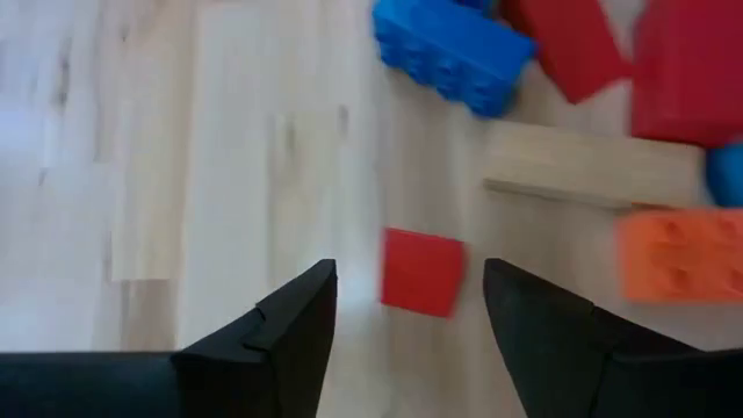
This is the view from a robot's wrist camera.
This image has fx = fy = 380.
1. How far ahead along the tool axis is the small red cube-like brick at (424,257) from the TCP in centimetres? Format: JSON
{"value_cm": 3.4}
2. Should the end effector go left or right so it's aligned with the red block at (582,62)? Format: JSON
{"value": "right"}
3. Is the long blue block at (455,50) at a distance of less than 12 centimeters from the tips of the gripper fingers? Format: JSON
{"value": true}
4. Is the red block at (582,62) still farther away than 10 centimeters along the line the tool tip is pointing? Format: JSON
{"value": false}
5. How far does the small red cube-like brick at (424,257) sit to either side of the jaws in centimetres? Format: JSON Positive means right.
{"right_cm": 0.9}
